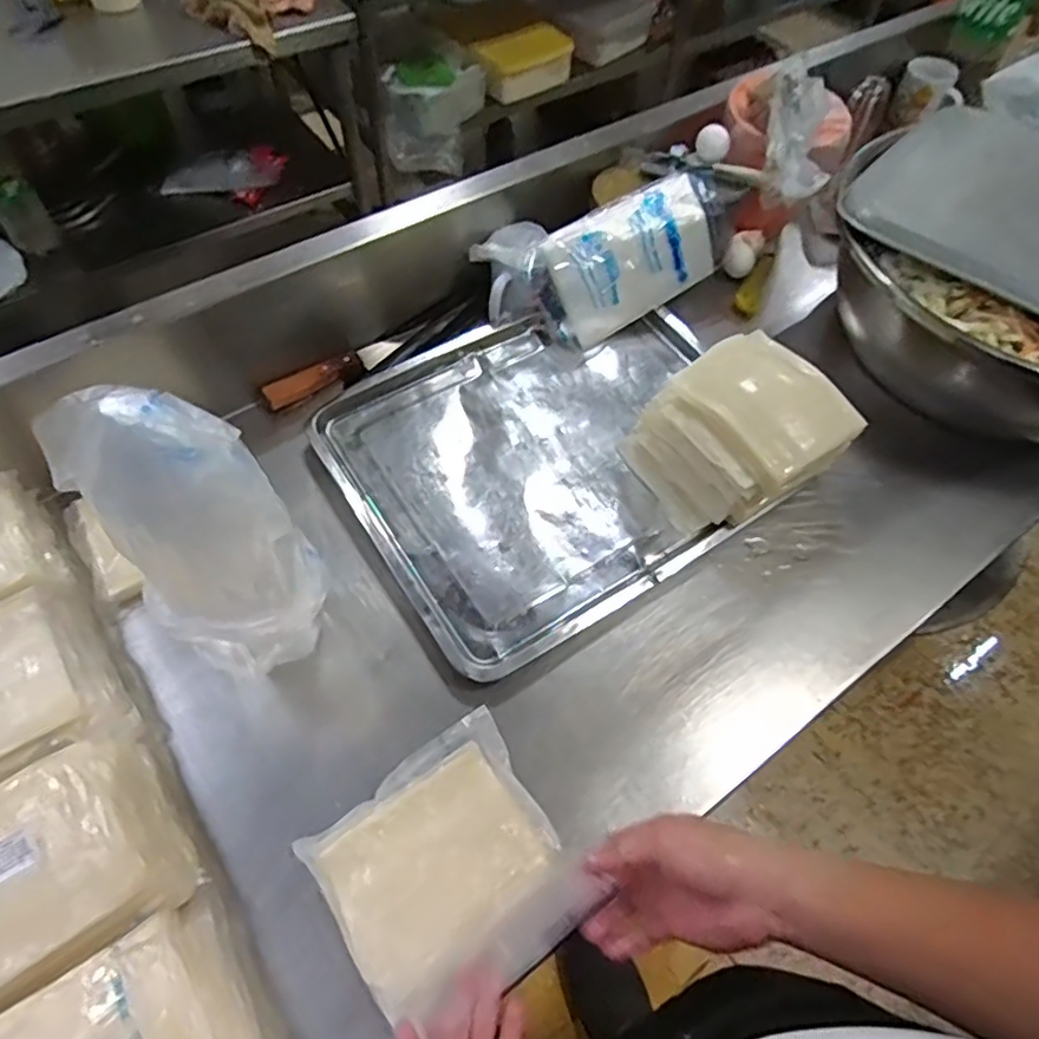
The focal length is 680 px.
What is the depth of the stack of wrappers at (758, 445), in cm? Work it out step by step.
Edge pixels: (657, 501), (825, 375)
Actual size ≈ 22.8 cm
Apparent size = √((825 - 657)² + (501 - 375)²) = 210 px
Depth = focal length × actual size / apparent size = 680 × 22.8 / 210 = 73.8 cm
